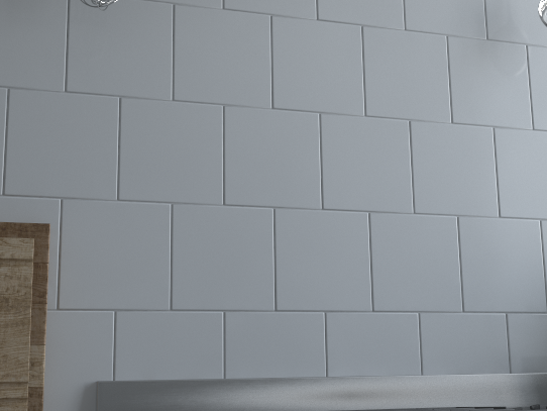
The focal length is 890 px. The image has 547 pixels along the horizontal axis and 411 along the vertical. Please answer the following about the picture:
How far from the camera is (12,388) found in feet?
3.94

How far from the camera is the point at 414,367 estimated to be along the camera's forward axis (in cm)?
147

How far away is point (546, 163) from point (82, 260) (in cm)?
85

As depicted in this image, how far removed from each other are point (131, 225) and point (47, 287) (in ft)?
0.52

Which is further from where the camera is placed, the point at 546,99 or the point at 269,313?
the point at 546,99

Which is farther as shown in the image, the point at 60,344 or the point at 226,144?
the point at 226,144

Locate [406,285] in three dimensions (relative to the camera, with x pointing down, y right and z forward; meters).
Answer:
(0.13, 0.22, 1.49)

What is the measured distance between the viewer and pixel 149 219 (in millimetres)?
1387

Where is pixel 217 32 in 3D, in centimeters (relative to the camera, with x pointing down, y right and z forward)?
(-29, -9, 148)

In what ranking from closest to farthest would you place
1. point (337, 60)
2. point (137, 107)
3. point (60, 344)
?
point (60, 344) < point (137, 107) < point (337, 60)

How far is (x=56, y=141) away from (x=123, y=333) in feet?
1.01

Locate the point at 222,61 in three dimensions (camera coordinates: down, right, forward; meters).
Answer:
(-0.24, -0.08, 1.47)

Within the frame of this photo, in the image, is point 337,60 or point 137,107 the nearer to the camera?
point 137,107

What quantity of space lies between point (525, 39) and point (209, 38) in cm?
61

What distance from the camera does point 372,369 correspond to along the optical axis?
4.75 feet

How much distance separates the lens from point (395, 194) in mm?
1520

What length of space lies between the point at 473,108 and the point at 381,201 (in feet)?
0.85

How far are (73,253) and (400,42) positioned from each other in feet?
2.23

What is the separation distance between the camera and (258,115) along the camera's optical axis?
1.47m

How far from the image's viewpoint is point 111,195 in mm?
1377

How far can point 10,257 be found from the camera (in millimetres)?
1241

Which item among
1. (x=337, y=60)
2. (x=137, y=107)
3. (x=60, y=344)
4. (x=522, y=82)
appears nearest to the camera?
(x=60, y=344)

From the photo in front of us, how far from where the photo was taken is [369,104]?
1.54 meters
